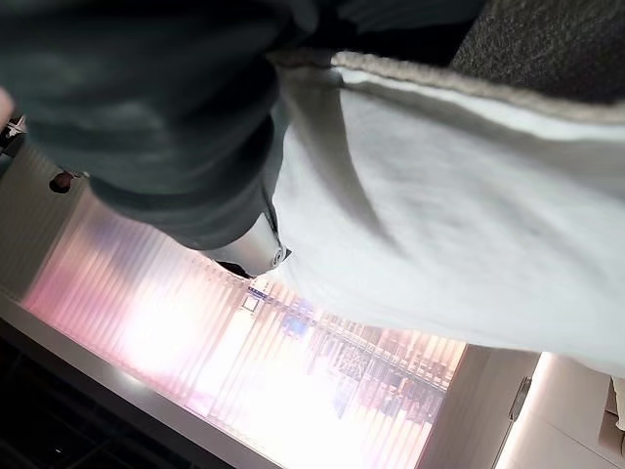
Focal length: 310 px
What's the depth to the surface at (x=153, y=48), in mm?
106
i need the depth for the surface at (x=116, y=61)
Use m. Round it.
0.11
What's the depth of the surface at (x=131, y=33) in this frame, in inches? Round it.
4
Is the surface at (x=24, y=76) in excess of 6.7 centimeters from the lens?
yes
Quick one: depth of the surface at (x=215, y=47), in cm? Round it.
11
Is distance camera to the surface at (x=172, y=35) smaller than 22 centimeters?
yes
